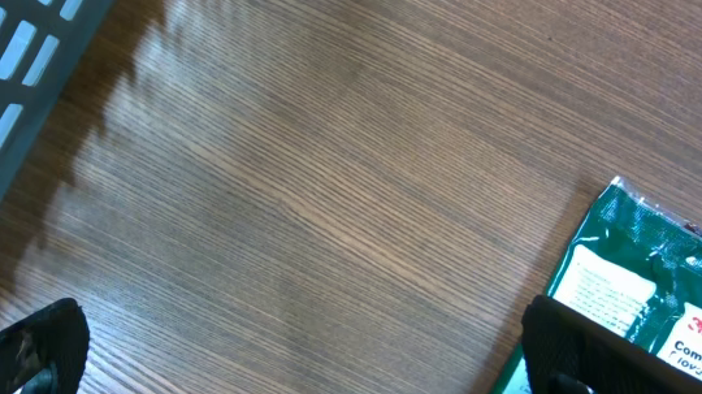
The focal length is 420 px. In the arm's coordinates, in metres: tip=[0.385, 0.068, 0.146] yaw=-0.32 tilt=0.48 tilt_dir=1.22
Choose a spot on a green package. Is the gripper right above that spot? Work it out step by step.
Green package: at (637, 277)
Where the gripper would land: (301, 234)
Gap right in the picture ≈ 0.203 m
Gap up in the picture ≈ -0.023 m
Picture right, in the arm's axes = (cos(yaw), sin(yaw)) = (cos(-0.32), sin(-0.32)) = (0.949, -0.315)
Picture up, in the arm's axes = (-sin(yaw), cos(yaw)) = (0.315, 0.949)
Move = gap right × picture right + gap up × picture up = 0.203 × (0.949, -0.315) + (-0.023) × (0.315, 0.949) = (0.185, -0.086) m
New position = tip + move = (0.385, 0.068) + (0.185, -0.086) = (0.570, -0.018) m
Distance to move = √(0.185² + (-0.086)²) = 0.204 m
Lined up (within 0.02 m)? 0.204 ≥ 0.02, so no
